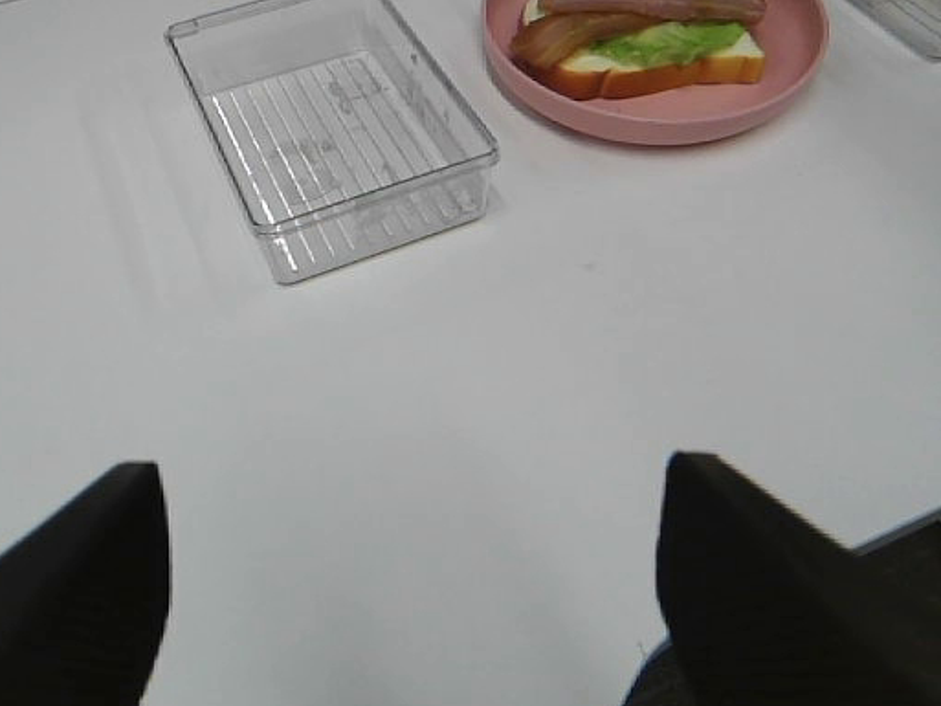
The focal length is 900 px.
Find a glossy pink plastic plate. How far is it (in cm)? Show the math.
Pixel: (703, 112)
Edge pixels: (485, 34), (826, 34)
Apparent size = 826 - 485 = 341 px
Actual size ~ 20.3 cm
Depth = focal length * actual size / apparent size = 900 * 20.3 / 341 = 53.6 cm
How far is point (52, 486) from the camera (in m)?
0.401
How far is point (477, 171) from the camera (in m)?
0.461
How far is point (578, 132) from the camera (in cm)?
54.0
